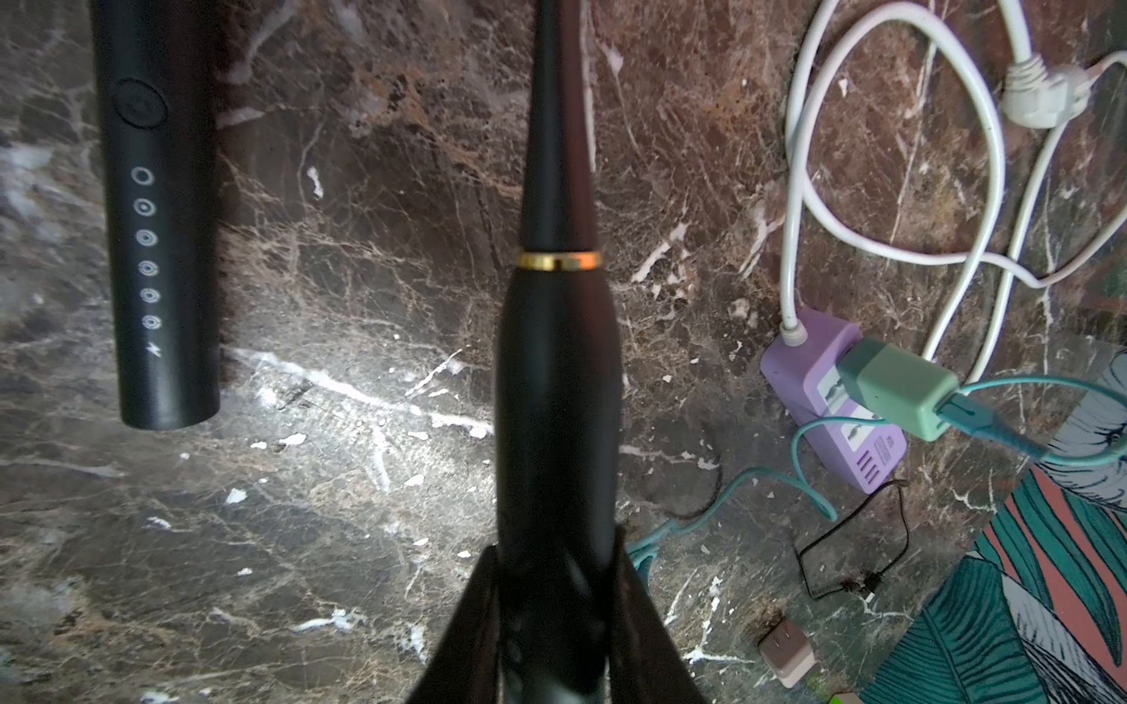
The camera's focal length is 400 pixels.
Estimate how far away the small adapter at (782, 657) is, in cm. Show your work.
Real span ≈ 4.4 cm
Opposite edges: (770, 669), (806, 637)
Apparent span = √((806 - 770)² + (669 - 637)²) = 48 px
Depth = focal length · real span / apparent span = 400 · 4.4 / 48 = 36.7 cm
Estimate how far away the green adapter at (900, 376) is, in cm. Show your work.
Real span ≈ 3.7 cm
Opposite edges: (882, 417), (912, 353)
Apparent span = √((912 - 882)² + (417 - 353)²) = 71 px
Depth = focal length · real span / apparent span = 400 · 3.7 / 71 = 20.8 cm
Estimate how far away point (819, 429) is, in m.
0.273
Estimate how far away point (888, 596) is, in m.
0.478
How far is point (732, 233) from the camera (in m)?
0.216
